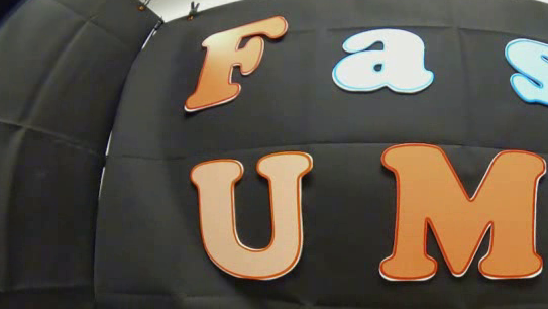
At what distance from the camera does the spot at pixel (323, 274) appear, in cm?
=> About 48.7 cm
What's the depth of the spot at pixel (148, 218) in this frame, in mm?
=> About 628 mm
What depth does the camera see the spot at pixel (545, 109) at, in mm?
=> About 463 mm
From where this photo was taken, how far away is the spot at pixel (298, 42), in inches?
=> About 27.6 in
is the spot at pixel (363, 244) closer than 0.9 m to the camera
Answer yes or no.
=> Yes
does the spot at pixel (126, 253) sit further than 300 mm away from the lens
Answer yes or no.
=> Yes
